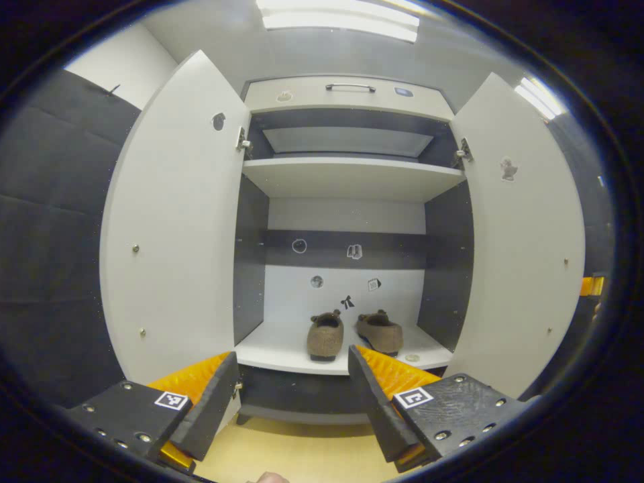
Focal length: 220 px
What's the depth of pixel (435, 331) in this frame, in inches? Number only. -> 19.6
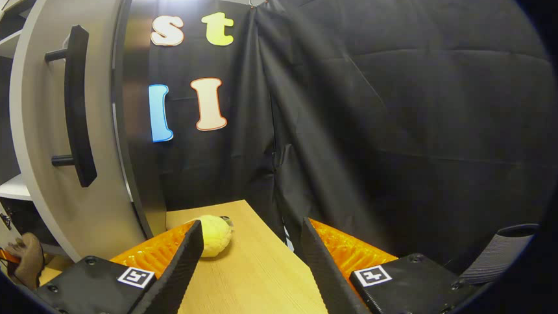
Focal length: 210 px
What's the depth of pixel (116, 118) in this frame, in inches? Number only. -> 9.9
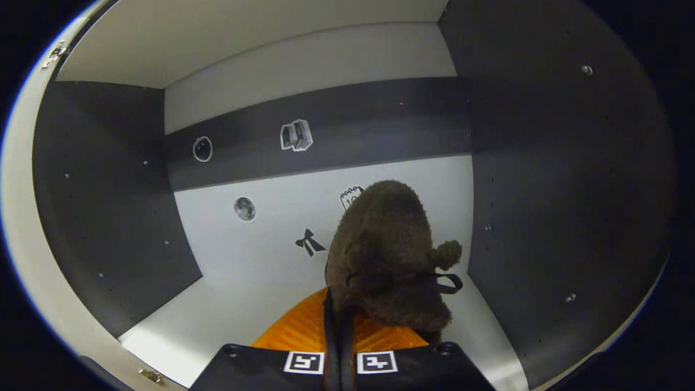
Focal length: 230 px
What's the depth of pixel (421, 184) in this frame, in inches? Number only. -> 11.6
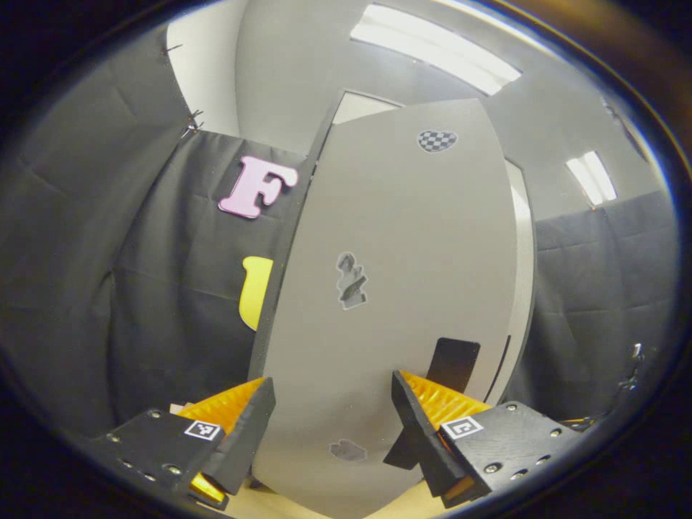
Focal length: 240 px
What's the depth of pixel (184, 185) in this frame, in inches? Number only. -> 31.4
